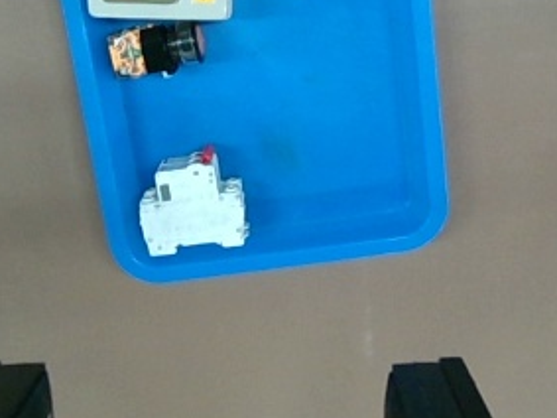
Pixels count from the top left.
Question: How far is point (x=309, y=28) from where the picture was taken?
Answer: Around 56.9 centimeters.

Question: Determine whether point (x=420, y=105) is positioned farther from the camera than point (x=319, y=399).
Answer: No.

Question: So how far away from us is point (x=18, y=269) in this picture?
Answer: Around 63.5 centimeters.

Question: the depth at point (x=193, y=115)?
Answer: Around 59.2 centimeters.

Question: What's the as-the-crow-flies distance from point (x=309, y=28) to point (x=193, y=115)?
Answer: Around 11.2 centimeters.

